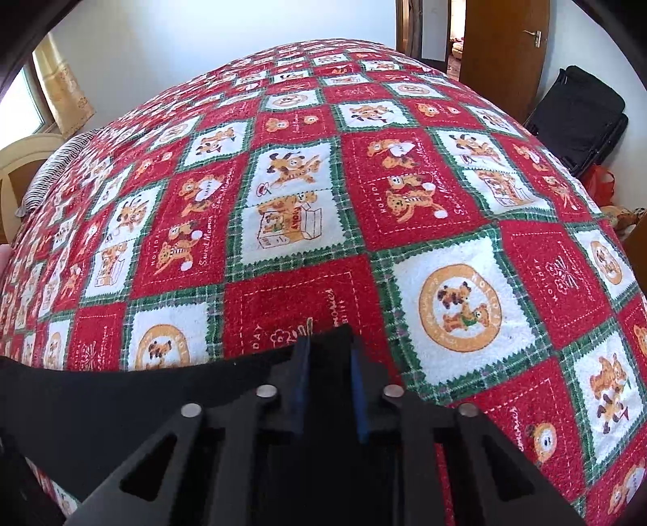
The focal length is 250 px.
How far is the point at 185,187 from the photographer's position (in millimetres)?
219

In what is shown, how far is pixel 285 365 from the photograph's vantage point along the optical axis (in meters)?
0.097

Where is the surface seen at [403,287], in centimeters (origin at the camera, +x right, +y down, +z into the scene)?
(4.4, 0.5, 13.8)

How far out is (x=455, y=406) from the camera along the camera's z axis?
0.097m

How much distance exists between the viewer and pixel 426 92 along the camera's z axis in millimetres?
290

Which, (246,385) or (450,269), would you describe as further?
(450,269)

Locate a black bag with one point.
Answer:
[578,121]

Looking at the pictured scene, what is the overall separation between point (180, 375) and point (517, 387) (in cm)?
19.1

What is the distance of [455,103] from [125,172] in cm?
52.1

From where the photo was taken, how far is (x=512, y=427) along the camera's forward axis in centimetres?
8.1

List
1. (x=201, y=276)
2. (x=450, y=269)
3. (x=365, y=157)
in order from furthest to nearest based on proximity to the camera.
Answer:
(x=365, y=157)
(x=201, y=276)
(x=450, y=269)

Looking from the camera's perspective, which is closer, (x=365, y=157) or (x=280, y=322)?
(x=280, y=322)

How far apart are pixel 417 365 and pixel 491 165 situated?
21.0cm

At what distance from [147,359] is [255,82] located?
0.554m

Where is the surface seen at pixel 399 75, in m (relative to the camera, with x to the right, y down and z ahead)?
(0.142, -0.390, 0.343)

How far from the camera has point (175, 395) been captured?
0.118 m

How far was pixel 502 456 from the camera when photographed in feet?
0.139

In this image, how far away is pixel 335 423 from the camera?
0.341 feet
